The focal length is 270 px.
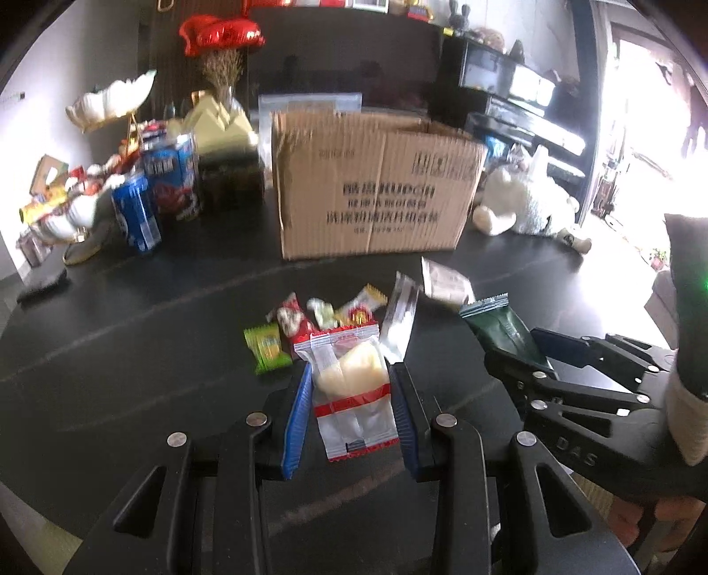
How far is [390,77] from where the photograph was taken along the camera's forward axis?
1.255m

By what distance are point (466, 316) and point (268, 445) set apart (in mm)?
157

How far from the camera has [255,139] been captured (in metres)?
0.419

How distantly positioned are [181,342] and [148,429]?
9.0 cm

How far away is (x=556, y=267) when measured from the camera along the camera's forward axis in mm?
363

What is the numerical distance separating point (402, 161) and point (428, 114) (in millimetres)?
1735

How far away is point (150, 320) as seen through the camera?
23.0 cm

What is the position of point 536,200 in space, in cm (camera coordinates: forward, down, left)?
(37.6, -17.8, -32.9)

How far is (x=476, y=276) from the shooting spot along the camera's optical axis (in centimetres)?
31.8

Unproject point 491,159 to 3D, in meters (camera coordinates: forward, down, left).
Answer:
(0.540, -0.350, -0.348)

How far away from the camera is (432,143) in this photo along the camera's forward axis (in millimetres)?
232

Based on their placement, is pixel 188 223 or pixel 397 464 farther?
pixel 188 223

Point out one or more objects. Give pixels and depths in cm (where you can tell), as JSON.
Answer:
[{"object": "dark table", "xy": [132, 309], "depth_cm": 23.7}, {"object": "black piano", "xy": [522, 102], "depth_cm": 129.6}, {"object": "red foil balloon", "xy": [221, 32]}]

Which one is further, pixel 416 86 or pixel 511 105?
pixel 416 86

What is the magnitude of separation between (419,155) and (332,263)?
15.5 cm

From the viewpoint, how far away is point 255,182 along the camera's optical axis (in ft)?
1.261

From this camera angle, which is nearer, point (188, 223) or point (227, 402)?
point (227, 402)

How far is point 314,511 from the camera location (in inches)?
5.37
